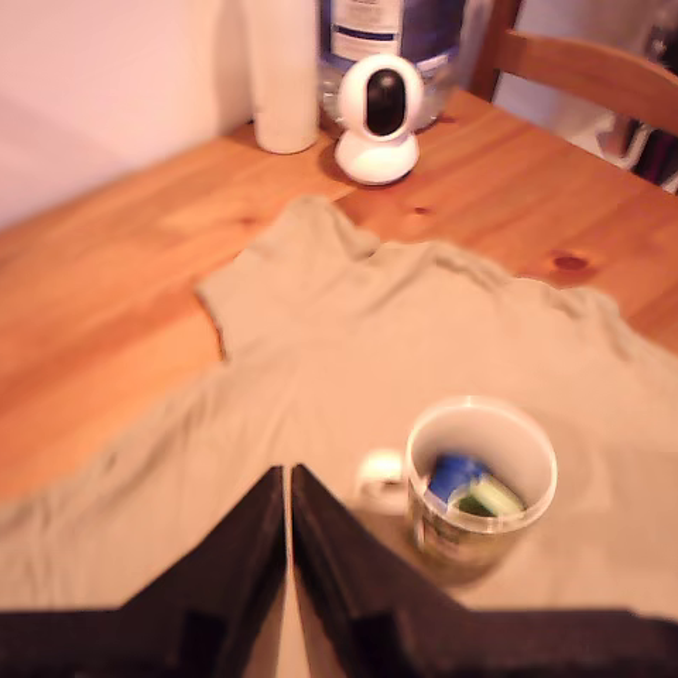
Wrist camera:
In reality, the mug is 10cm wide.
The camera sees the mug at a depth of 39cm.
